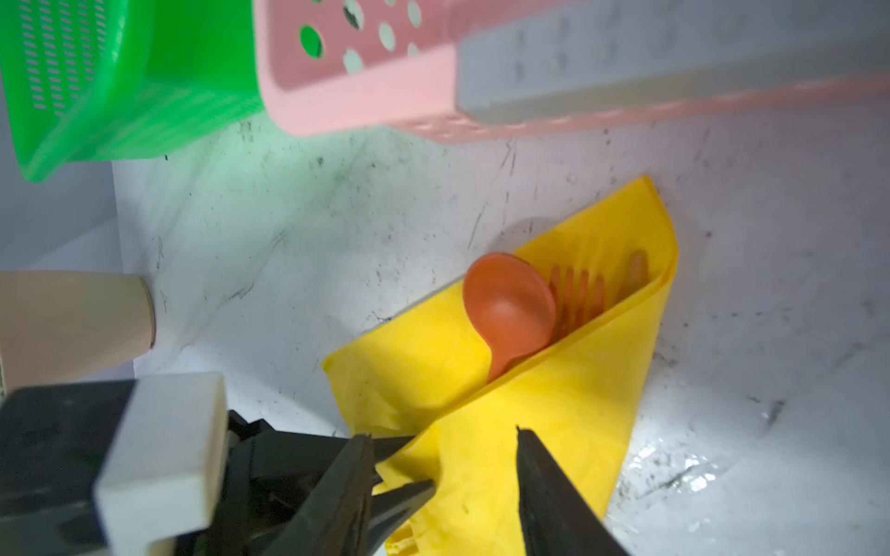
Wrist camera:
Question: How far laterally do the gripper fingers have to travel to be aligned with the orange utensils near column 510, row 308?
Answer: 3.0 centimeters right

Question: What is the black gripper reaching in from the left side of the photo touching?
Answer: It is touching the edge of the yellow folded material.

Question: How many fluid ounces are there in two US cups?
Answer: 16 fluid ounces

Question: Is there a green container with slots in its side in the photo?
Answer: Yes, at the top left.

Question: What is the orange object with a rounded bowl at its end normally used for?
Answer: It is normally used for scooping up food or liquid.

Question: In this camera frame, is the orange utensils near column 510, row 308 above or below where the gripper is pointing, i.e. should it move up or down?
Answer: up

